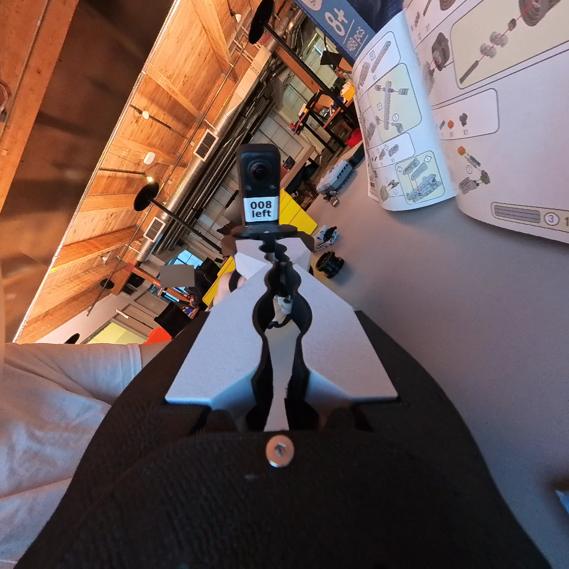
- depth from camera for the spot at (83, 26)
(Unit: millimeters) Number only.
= 2103
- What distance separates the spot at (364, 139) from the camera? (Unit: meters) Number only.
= 0.249
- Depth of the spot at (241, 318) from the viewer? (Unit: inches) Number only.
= 3.6
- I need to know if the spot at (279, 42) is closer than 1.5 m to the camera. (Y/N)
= N
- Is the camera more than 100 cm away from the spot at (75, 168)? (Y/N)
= Y
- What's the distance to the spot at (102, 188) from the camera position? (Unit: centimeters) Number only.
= 457.5
